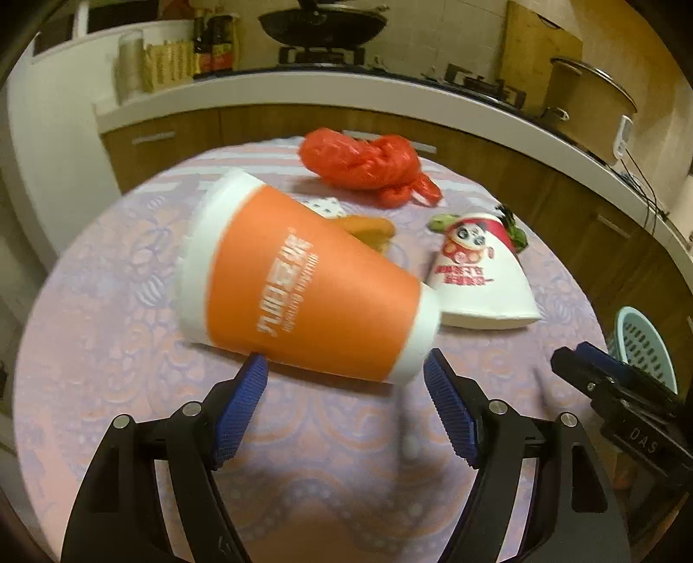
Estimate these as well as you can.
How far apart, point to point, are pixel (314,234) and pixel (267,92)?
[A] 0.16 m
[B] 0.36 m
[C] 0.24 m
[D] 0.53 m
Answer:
[B]
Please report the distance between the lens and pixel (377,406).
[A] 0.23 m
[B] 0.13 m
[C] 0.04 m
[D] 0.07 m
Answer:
[B]
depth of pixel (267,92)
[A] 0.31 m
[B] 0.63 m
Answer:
[A]
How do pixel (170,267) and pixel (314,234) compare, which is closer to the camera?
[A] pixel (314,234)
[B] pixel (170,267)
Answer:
[A]
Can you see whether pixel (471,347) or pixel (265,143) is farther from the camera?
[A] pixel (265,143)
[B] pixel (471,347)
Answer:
[A]
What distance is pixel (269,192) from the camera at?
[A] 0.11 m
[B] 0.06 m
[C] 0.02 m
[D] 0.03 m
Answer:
[A]
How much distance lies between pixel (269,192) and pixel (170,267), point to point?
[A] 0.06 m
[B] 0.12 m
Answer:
[B]
